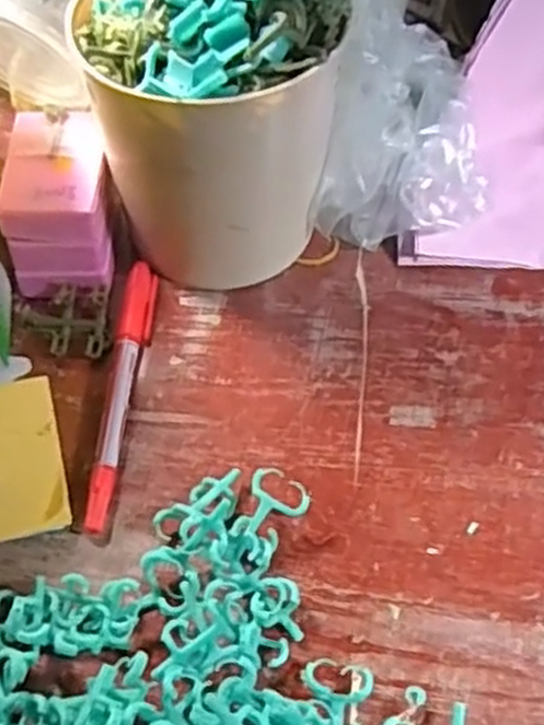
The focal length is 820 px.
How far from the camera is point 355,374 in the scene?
1.231 feet

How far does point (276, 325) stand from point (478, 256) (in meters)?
0.108

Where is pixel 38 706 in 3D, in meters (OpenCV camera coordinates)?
(-0.079, 0.117, 0.271)

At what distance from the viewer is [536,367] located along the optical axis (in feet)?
1.246

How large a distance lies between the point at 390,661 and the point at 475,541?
6.1 centimetres

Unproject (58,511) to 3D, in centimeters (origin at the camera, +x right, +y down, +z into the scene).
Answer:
(-8.7, 6.0, 32.5)

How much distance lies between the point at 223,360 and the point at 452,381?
10.4 centimetres

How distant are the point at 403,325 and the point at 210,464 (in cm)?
11.7

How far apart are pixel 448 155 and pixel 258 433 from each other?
0.162 metres

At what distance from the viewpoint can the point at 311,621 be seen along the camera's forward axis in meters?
0.307

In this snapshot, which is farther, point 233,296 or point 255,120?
point 233,296

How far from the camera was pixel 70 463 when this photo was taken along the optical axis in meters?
0.346

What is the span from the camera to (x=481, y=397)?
0.369m

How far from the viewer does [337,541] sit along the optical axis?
327mm

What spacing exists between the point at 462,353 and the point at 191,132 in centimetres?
16.2

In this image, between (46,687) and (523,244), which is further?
(523,244)

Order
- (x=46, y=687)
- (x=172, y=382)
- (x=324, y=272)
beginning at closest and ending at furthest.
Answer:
(x=46, y=687) → (x=172, y=382) → (x=324, y=272)

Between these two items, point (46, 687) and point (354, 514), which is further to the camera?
point (354, 514)

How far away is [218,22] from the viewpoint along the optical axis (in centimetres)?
31.1

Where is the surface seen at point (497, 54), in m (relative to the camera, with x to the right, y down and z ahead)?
(0.111, -0.152, 0.413)

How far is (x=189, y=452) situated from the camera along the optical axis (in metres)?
0.350

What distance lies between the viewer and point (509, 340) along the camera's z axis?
1.274ft

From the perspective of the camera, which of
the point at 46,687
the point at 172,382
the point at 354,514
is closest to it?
the point at 46,687
